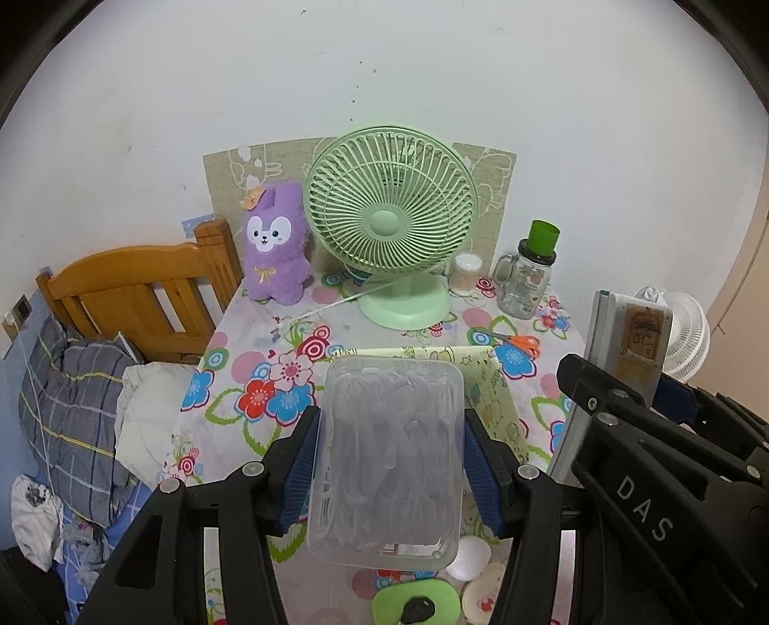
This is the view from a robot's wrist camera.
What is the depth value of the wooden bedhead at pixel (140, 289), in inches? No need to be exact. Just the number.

23

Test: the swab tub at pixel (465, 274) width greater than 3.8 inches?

no

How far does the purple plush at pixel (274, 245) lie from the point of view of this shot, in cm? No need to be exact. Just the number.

47

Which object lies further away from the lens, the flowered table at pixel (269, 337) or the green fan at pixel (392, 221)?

flowered table

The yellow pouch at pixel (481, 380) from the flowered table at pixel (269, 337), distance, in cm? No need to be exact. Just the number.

35

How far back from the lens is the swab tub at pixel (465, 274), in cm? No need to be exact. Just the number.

54

